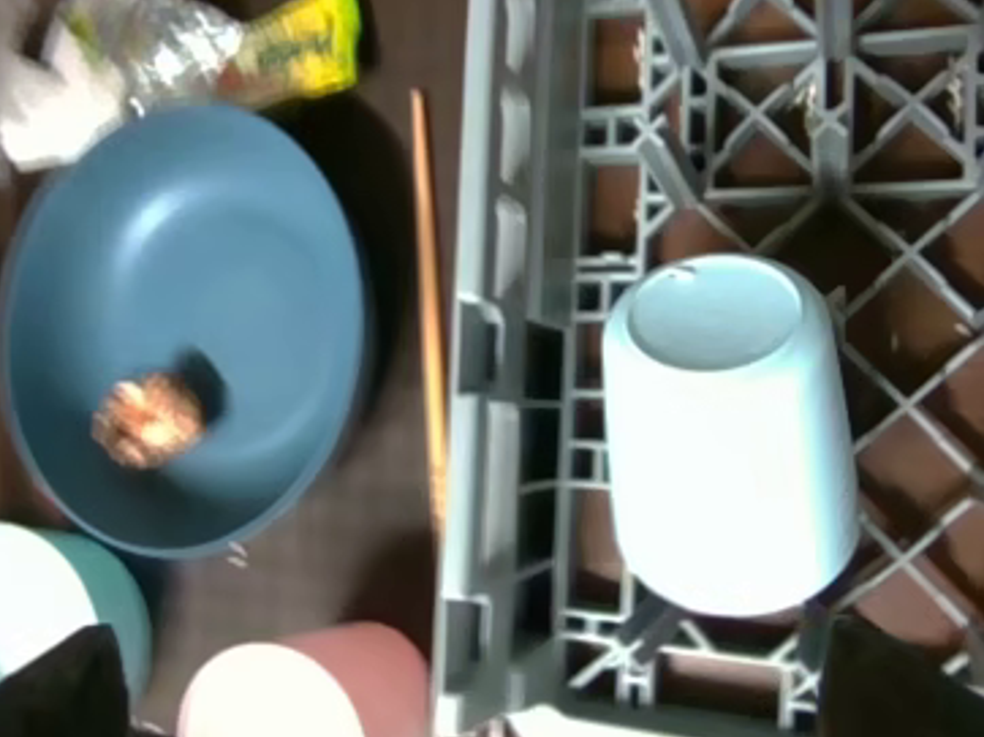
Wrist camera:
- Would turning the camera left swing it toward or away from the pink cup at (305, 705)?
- toward
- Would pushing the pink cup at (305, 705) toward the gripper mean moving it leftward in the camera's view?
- no
